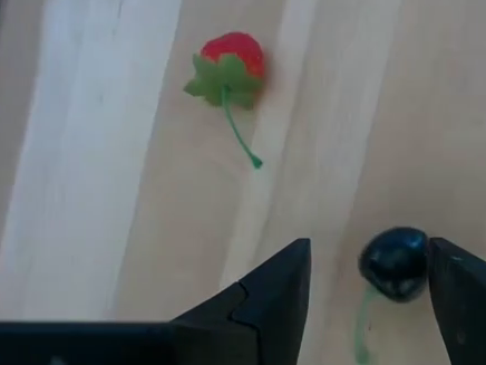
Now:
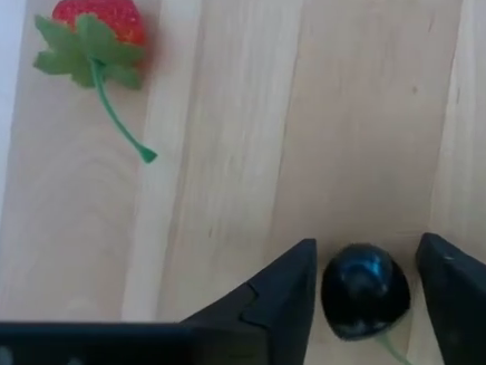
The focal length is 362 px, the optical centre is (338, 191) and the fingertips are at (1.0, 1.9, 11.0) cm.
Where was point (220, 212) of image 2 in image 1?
[306, 213]
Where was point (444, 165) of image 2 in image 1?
out of view
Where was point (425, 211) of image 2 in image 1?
[481, 228]
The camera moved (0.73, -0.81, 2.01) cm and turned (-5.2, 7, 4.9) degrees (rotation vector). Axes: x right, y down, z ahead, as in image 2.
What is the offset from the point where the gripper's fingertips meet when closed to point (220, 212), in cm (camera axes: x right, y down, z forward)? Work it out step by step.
In image 1: (306, 213)
Lens distortion: small
Corrected for the turn = (306, 213) rotated by (5.2, -7, -4.9) degrees = (261, 185)
Parallax in x = 261 - 220 = 41 px
Pixels from centre = 261 - 338 = -77 px
Depth = (focal length * move right - pixels from centre * move ahead) / parallax = (362 * 0.73 - (-77) * 2.01) / 41 = (264.26 - (-154.77)) / 41 = 419.03 / 41 = 10.2 cm
Right of the camera = (x - centre x) * depth / focal length = (220 - 338) * 10.2 / 362 = -3.3 cm
Down from the camera = (y - centre y) * depth / focal length = (212 - 191) * 10.2 / 362 = 0.6 cm
From the fingertips = (right, down, depth) - fingertips = (-3.3, 0.6, 10.2) - (1.0, 1.9, 11.0) = (-4.3, -1.3, -0.8) cm
Between the fingers? maybe
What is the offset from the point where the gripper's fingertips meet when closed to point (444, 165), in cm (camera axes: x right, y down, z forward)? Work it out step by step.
In image 1: out of view, so can't triangulate
Estimated depth ~ 9.5 cm
Right of the camera = (x - centre x) * depth / focal length = (444 - 338) * 9.5 / 362 = 2.8 cm
Down from the camera = (y - centre y) * depth / focal length = (165 - 191) * 9.5 / 362 = -0.7 cm
From the fingertips = (right, down, depth) - fingertips = (2.8, -0.7, 9.5) - (1.0, 1.9, 11.0) = (1.8, -2.6, -1.5) cm
Between the fingers? no
